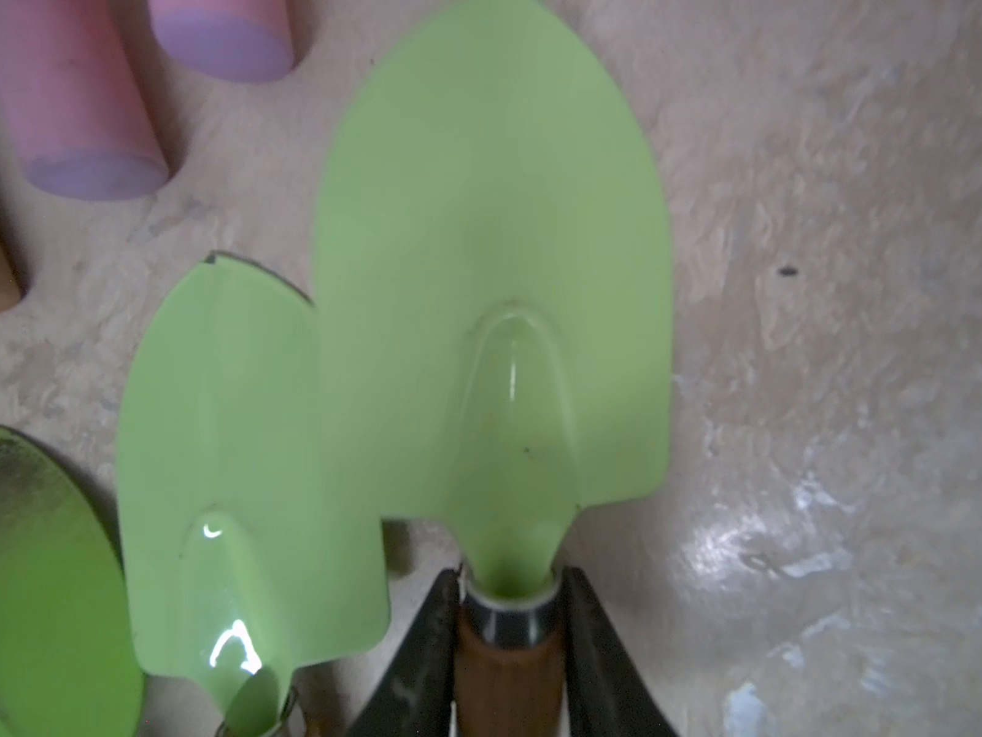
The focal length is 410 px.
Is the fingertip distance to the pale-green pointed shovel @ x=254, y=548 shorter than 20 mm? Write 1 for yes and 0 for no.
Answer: 0
